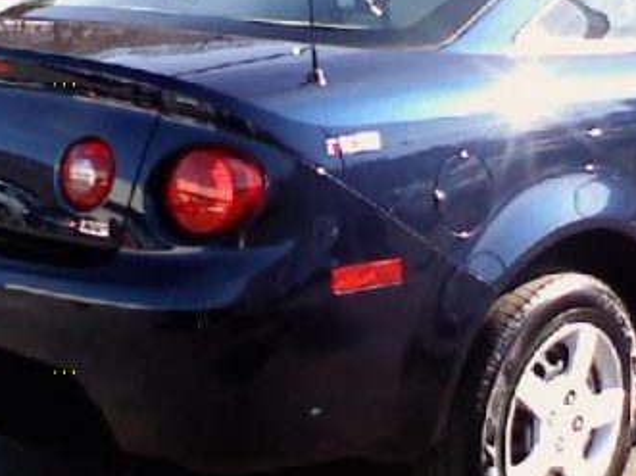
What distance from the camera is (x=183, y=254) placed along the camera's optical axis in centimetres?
268

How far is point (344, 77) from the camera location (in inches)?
114

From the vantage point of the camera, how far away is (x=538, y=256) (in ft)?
10.0

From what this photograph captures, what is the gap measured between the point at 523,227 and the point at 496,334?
0.80 feet

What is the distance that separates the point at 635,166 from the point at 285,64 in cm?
92

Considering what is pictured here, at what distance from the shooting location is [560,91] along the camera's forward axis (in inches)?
124

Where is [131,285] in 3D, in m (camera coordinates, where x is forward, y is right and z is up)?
(2.69, -0.36, -0.09)

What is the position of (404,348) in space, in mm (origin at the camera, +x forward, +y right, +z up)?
(2816, 179, -228)

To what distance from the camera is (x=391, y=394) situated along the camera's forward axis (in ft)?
9.22

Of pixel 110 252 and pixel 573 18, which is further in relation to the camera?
pixel 573 18

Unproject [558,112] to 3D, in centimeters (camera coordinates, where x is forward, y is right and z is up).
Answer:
(312, 55, 29)

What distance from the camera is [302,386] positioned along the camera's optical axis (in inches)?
106

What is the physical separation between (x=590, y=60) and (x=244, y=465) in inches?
51.7

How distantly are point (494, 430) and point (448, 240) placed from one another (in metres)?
0.45

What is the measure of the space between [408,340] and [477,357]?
0.22 metres

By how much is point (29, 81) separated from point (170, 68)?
12.6 inches

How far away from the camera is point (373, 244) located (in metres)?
2.75

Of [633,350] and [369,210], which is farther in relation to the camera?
[633,350]

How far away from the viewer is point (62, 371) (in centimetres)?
278

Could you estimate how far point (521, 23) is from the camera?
3190mm

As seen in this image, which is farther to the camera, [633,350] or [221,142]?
[633,350]
